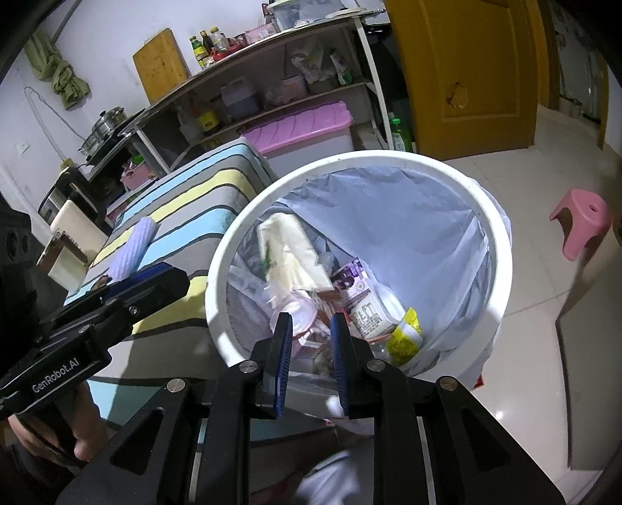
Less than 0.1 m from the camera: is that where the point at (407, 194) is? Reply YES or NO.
NO
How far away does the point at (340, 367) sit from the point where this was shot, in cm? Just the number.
8.6
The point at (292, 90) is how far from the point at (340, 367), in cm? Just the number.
118.1
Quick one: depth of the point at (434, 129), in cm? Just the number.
81.3
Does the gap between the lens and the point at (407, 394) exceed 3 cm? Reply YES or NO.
YES
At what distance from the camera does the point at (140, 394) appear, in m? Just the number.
0.152
